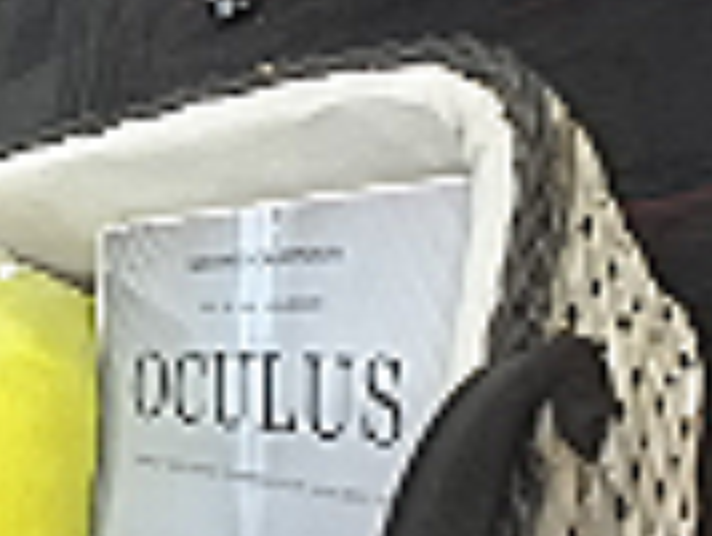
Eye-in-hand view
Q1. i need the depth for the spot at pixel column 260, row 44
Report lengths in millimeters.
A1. 1252 mm.

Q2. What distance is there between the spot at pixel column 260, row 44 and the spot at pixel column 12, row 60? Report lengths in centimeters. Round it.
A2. Approximately 81 cm.

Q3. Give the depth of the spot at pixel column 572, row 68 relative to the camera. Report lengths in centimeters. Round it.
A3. Looks like 96 cm.

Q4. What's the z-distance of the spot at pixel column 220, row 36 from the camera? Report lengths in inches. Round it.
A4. Looks like 52 in.

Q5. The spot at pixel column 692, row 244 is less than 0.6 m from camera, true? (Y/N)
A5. N

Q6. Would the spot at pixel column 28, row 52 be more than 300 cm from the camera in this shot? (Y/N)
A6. N

